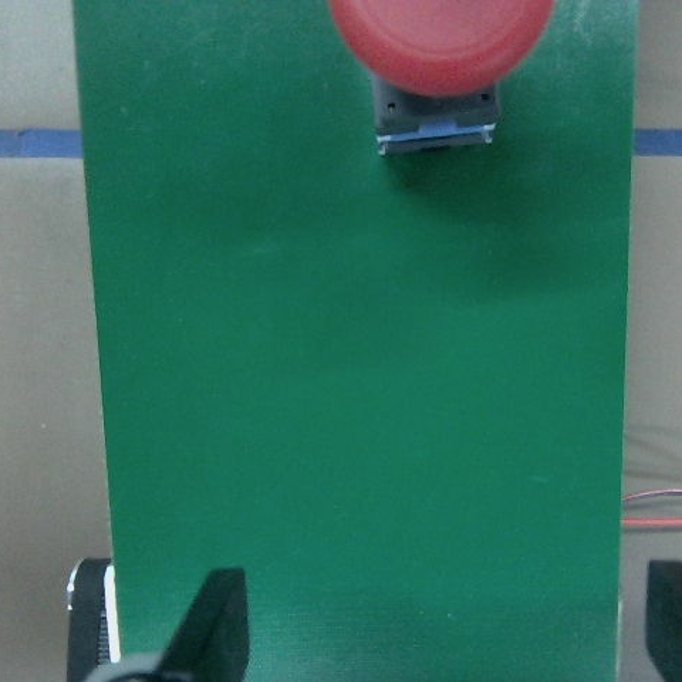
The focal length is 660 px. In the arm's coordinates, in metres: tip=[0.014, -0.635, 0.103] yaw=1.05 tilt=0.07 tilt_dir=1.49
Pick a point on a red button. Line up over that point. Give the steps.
Red button: at (441, 43)
Going straight down, the gripper lands at: (427, 528)
Gap right in the image ≈ -0.003 m
Gap up in the image ≈ 0.112 m
Image right, in the arm's axes = (cos(yaw), sin(yaw)) = (cos(1.05), sin(1.05)) = (0.498, 0.867)
Image up, in the arm's axes = (-sin(yaw), cos(yaw)) = (-0.867, 0.498)
Move = gap right × image right + gap up × image up = -0.003 × (0.498, 0.867) + 0.112 × (-0.867, 0.498) = (-0.099, 0.053) m
New position = tip + move = (0.014, -0.635) + (-0.099, 0.053) = (-0.085, -0.582) m
Distance to move = √((-0.099)² + 0.053²) = 0.112 m
Lined up before the move (within 0.02 m)? 0.112 ≥ 0.02, so no
